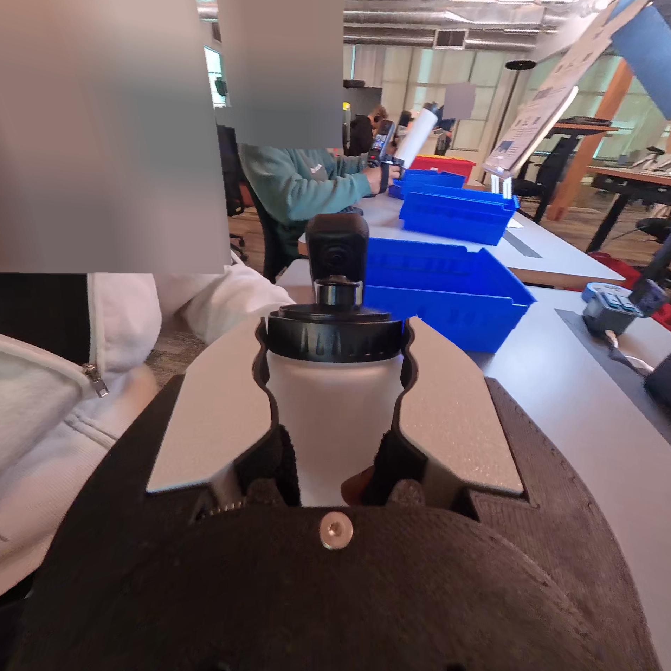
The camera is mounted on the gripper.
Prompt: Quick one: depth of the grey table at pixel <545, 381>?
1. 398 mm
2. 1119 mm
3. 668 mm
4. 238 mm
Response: 1. 398 mm

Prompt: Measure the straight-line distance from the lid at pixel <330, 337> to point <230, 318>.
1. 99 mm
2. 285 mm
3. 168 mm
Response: 2. 285 mm

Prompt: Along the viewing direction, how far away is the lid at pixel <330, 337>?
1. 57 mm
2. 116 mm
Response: 2. 116 mm

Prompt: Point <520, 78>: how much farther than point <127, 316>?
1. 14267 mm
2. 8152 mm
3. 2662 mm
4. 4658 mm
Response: 4. 4658 mm

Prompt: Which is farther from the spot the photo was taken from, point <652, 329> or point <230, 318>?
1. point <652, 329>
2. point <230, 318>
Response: 1. point <652, 329>

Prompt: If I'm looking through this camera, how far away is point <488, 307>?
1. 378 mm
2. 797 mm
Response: 1. 378 mm

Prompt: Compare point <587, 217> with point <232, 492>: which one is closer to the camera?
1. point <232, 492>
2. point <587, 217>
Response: 1. point <232, 492>

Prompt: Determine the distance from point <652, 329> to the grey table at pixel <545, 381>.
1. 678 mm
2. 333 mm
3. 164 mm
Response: 2. 333 mm

